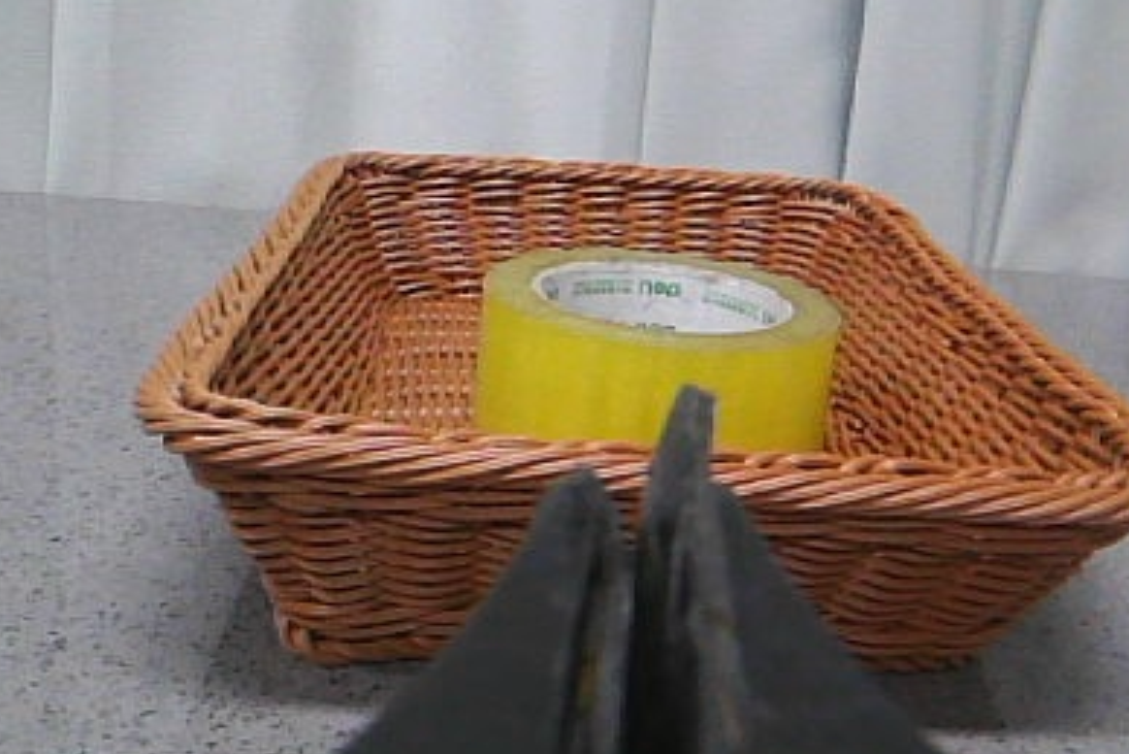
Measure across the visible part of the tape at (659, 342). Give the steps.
Physical span ~ 10.5 cm
Opposite edges: (480, 338), (835, 360)
Span in the image = sqrt((835 - 480)**2 + (360 - 338)**2) = 356 px
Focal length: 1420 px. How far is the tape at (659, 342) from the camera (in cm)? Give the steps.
Depth = focal length * physical span / span in the image = 1420 * 10.5 / 356 = 41.9 cm
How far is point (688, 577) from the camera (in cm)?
9.7
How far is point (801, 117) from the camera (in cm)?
79.3
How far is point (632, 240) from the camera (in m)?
0.622
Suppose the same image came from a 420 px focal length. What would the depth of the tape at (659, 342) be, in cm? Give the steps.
Depth = focal length * physical span / span in the image = 420 * 10.5 / 356 = 12.4 cm
